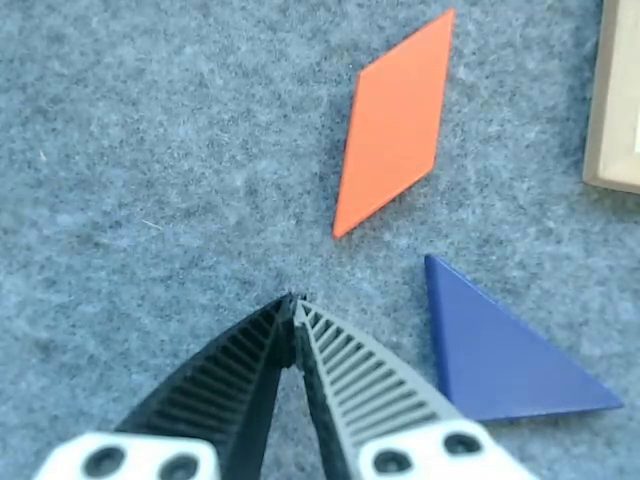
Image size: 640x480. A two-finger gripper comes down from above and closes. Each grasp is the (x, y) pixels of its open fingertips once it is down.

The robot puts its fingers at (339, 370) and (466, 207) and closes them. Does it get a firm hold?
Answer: No

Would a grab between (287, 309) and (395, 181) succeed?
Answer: No

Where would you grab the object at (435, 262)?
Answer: [[433, 437], [545, 292]]

